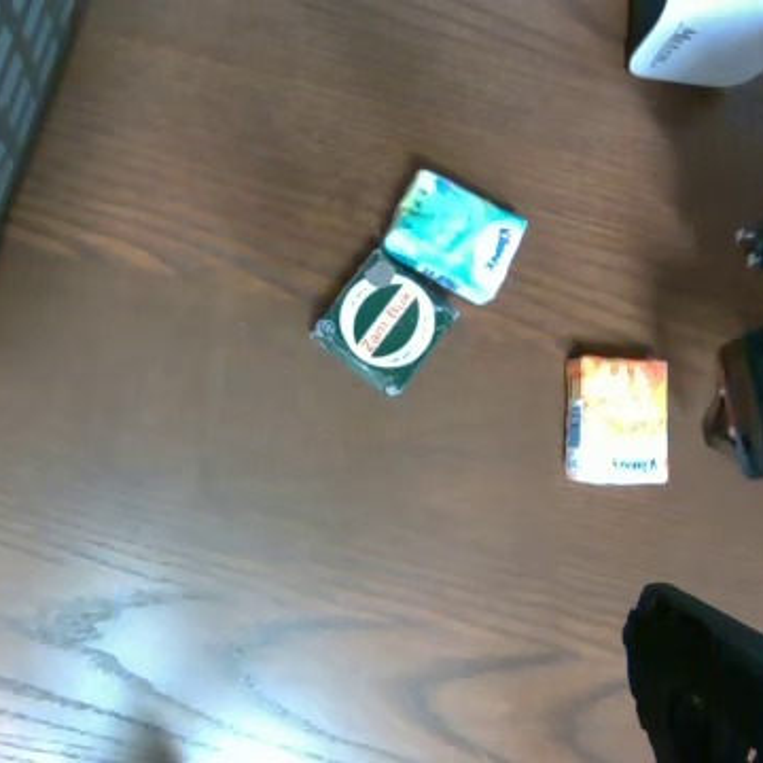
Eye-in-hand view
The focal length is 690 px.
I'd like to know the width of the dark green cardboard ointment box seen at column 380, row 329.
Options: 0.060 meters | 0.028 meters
0.060 meters

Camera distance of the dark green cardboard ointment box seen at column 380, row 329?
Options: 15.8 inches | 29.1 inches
15.8 inches

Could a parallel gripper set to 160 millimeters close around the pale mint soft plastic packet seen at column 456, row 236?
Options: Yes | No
Yes

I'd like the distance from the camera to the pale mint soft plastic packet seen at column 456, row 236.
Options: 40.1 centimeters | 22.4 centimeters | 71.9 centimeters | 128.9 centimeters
40.1 centimeters

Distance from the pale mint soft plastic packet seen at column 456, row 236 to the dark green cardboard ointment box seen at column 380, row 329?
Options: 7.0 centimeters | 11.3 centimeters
7.0 centimeters

